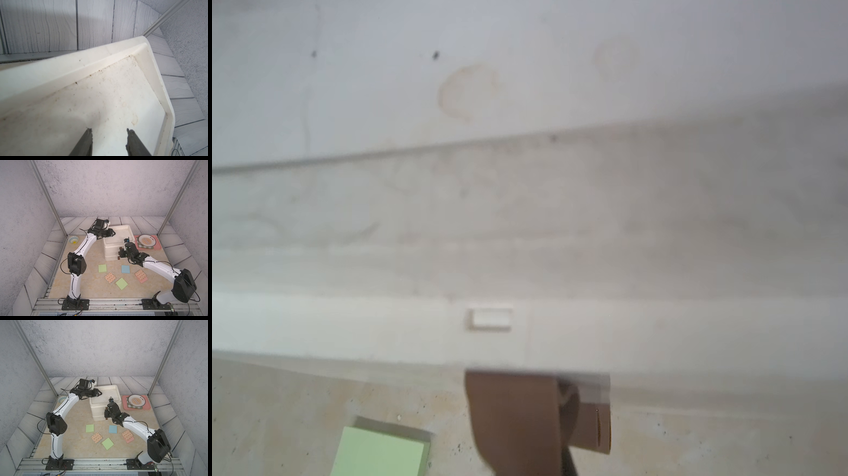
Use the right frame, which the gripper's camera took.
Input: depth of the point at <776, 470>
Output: 22.2 cm
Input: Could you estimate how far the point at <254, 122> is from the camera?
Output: 7.5 cm
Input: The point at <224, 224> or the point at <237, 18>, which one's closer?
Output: the point at <224, 224>
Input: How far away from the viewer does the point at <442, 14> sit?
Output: 7.7 cm
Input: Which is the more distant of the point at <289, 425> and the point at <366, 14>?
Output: the point at <289, 425>
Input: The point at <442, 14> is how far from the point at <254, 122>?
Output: 4.4 cm
